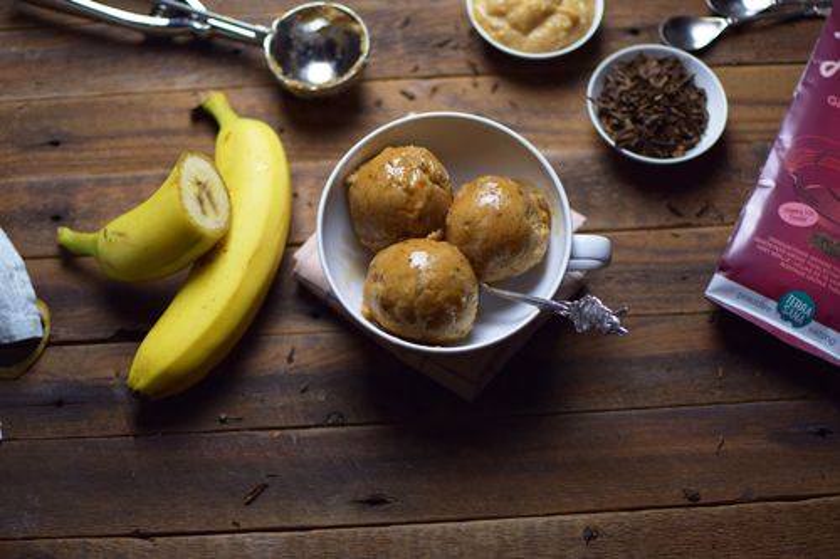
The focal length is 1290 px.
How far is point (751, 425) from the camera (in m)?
0.721
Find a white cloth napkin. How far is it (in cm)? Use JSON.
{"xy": [444, 363], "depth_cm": 70.8}
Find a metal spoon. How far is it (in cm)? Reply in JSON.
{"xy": [573, 311], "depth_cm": 66.4}
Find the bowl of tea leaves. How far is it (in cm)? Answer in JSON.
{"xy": [657, 104], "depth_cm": 75.7}
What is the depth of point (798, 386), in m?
0.727
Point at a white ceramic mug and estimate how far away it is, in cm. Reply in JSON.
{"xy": [462, 167], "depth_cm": 71.8}
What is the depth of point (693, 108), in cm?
76.0
